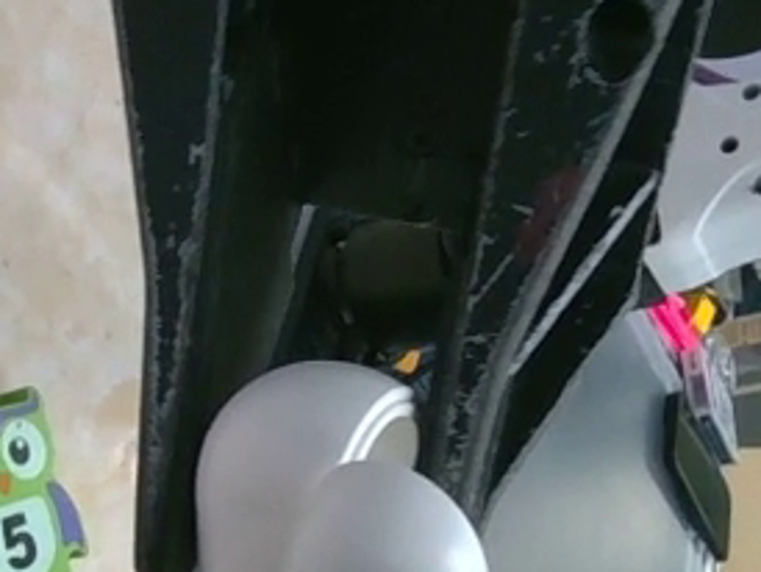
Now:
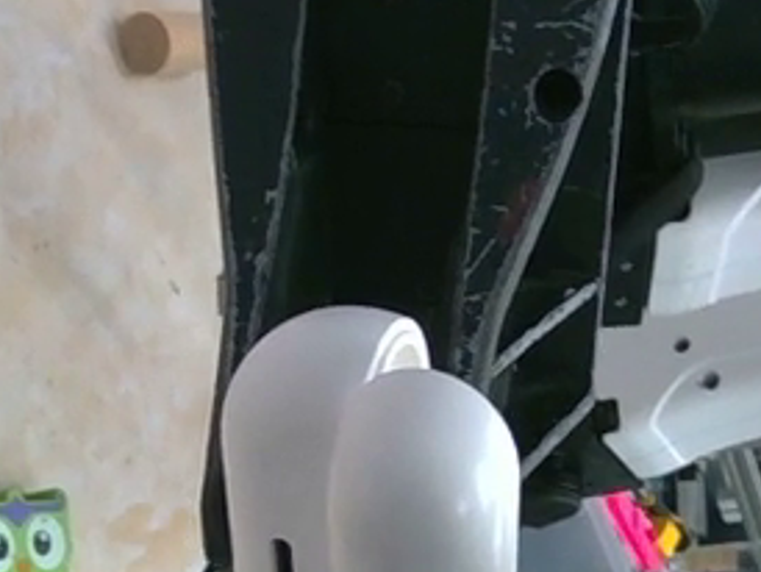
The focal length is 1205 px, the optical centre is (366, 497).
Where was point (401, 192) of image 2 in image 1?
[348, 65]
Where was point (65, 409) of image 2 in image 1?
[28, 291]
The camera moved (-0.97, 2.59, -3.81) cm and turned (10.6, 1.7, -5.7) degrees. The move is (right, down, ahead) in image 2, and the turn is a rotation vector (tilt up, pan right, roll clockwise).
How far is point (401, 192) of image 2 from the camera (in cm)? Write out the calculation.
In image 1: (348, 65)
Lens distortion: small
Without the rotation = (348, 65) rotated by (-10.6, -1.7, 5.7) degrees = (344, 302)
Disparity in y = 302 − 192 = 110 px
Pixels from centre = 302 − 497 = -195 px
Depth = (focal length × move down − pixels from centre × move ahead) ÷ disparity = (1205 × 2.59 − (-195) × (-3.81)) ÷ 110 = (3120.95 − 742.95) ÷ 110 = 2378 ÷ 110 = 21.6 cm
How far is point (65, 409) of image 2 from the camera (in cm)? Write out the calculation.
In image 1: (28, 291)
Lens distortion: small
Without the rotation = (28, 291) rotated by (-10.6, -1.7, 5.7) degrees = (6, 481)
Disparity in y = 481 − 409 = 72 px
Pixels from centre = 481 − 497 = -16 px
Depth = (focal length × move down − pixels from centre × move ahead) ÷ disparity = (1205 × 2.59 − (-16) × (-3.81)) ÷ 72 = (3120.95 − 60.96) ÷ 72 = 3059.99 ÷ 72 = 42.5 cm
